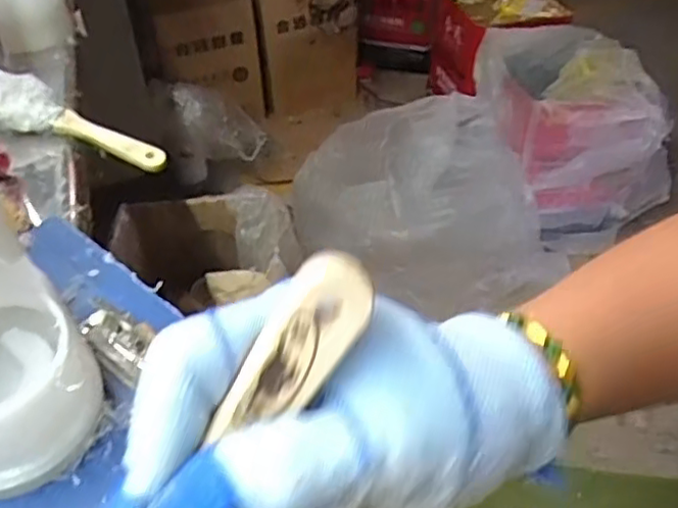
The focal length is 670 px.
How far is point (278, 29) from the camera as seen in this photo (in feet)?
6.228

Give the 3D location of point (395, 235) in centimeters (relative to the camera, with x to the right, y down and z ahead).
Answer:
(9.8, -3.3, 116.8)

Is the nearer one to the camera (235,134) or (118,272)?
(118,272)

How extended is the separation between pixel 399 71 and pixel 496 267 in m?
1.152

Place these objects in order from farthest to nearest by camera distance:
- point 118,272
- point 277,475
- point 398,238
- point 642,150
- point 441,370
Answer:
point 642,150 → point 398,238 → point 118,272 → point 441,370 → point 277,475

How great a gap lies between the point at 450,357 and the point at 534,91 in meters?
1.369

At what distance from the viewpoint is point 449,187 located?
4.020 ft

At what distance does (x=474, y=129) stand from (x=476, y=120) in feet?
0.064

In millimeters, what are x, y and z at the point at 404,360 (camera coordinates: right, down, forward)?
(18, 29, 185)

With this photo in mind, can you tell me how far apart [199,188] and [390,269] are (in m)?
0.643

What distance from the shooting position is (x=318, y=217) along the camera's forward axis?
1.169m

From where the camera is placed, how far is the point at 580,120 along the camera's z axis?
132.4 centimetres

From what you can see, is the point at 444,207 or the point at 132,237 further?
the point at 444,207

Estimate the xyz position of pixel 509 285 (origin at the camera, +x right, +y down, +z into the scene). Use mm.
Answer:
(310, 57, 1238)

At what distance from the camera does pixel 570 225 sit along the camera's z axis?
4.973 ft

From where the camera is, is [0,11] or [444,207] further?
[444,207]

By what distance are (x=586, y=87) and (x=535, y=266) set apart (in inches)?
15.86

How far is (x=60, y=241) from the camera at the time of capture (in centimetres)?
47.1

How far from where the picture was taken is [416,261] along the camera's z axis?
3.914 ft

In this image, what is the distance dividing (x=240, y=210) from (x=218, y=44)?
0.799 m

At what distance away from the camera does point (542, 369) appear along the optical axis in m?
0.218

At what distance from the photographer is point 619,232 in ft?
5.181

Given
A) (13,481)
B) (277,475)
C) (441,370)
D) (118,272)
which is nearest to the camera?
(277,475)
